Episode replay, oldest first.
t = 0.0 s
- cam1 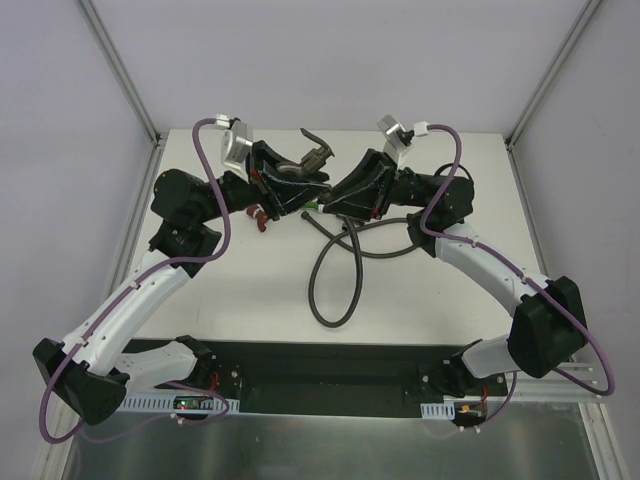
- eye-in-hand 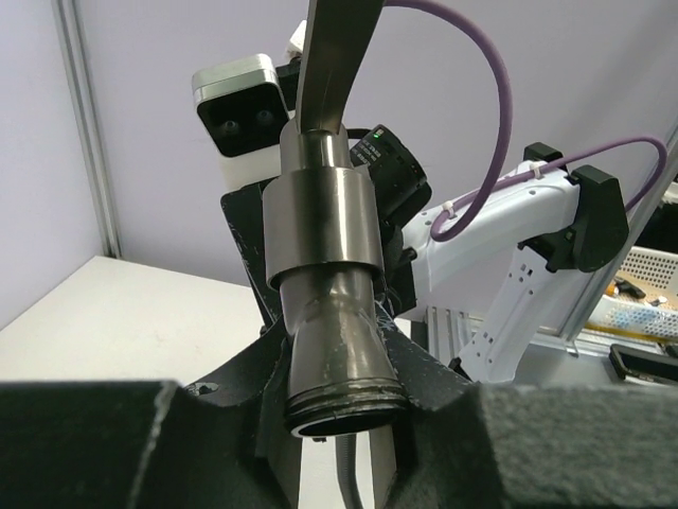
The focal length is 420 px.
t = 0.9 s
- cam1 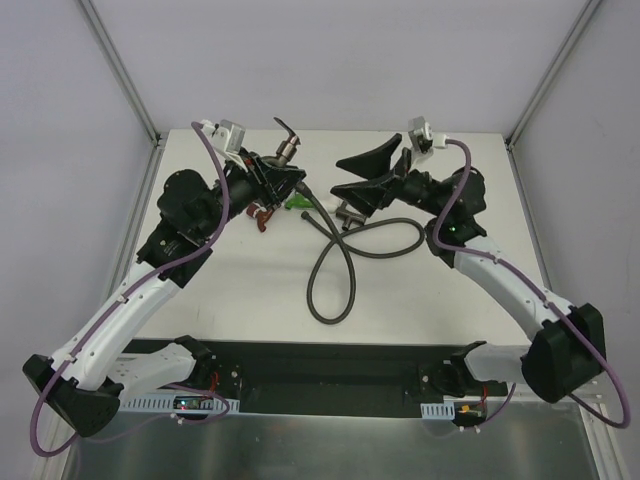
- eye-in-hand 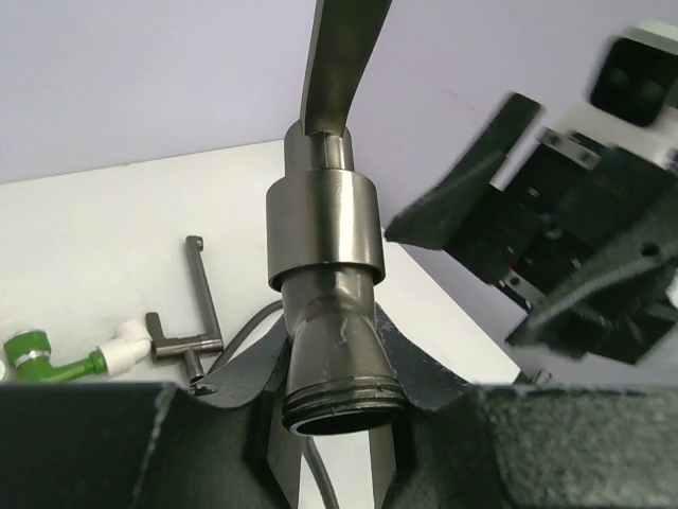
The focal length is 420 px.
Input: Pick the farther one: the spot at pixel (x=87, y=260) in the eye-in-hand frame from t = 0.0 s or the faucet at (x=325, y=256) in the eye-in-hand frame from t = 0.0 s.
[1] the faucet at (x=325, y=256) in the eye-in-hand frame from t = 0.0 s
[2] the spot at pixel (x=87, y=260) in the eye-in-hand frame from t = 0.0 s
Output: [2] the spot at pixel (x=87, y=260) in the eye-in-hand frame from t = 0.0 s
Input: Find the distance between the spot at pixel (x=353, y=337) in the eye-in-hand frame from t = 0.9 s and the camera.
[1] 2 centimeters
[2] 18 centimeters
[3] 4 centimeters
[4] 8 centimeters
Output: [4] 8 centimeters
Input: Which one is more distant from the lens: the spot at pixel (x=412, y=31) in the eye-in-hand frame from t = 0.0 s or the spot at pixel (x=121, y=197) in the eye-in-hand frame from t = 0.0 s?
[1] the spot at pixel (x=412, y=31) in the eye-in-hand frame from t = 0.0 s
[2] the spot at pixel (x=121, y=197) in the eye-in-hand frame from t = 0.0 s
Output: [2] the spot at pixel (x=121, y=197) in the eye-in-hand frame from t = 0.0 s
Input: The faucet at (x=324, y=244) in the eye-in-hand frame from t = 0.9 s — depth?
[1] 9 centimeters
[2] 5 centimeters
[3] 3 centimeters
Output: [1] 9 centimeters
